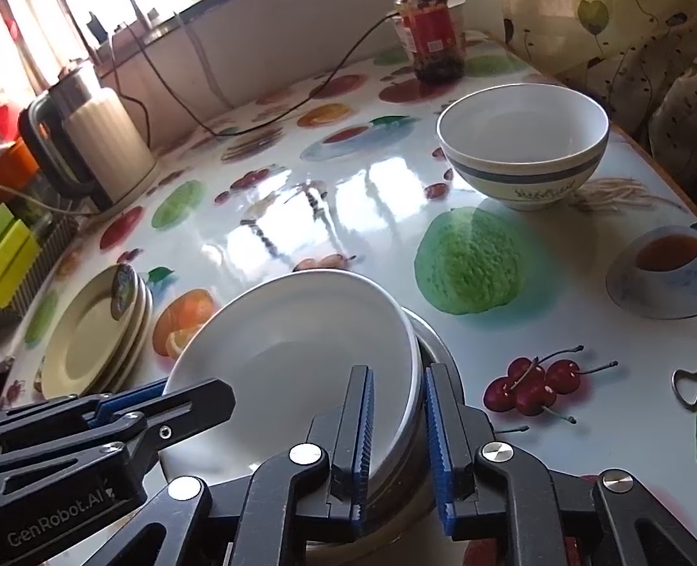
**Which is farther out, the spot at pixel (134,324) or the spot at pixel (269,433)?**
the spot at pixel (134,324)

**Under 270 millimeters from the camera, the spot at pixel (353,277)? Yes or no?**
yes

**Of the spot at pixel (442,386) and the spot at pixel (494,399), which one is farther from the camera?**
the spot at pixel (494,399)

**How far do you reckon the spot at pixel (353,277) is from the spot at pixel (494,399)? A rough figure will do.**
~89 millimeters

